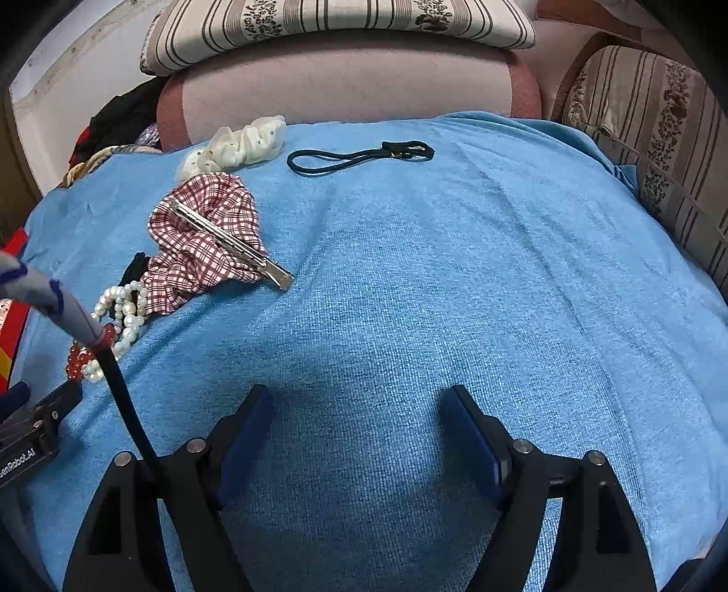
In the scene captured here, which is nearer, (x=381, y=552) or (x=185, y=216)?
(x=381, y=552)

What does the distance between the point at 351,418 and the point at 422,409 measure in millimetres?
29

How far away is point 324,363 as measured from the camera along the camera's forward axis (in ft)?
0.40

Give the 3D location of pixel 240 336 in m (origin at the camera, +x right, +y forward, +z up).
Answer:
(-0.059, 0.130, -0.012)

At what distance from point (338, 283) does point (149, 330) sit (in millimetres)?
116

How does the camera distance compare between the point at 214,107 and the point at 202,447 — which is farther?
the point at 214,107

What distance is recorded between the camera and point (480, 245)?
164 millimetres

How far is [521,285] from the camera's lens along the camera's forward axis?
144 mm

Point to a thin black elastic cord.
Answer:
[359, 157]

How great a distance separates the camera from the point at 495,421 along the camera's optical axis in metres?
0.08

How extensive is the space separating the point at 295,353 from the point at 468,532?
0.11m

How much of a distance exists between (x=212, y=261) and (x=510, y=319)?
0.497 ft

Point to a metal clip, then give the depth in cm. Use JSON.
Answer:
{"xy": [232, 243], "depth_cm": 13.2}

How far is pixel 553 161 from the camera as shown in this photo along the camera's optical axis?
0.873 ft

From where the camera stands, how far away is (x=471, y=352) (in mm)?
122

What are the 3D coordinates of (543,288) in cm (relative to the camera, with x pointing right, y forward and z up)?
(11.1, 14.2, 1.5)

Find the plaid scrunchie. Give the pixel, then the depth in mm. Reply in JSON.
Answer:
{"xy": [204, 237], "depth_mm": 118}

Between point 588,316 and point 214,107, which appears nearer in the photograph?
point 588,316

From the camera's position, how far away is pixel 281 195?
0.653ft

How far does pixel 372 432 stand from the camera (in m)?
0.10
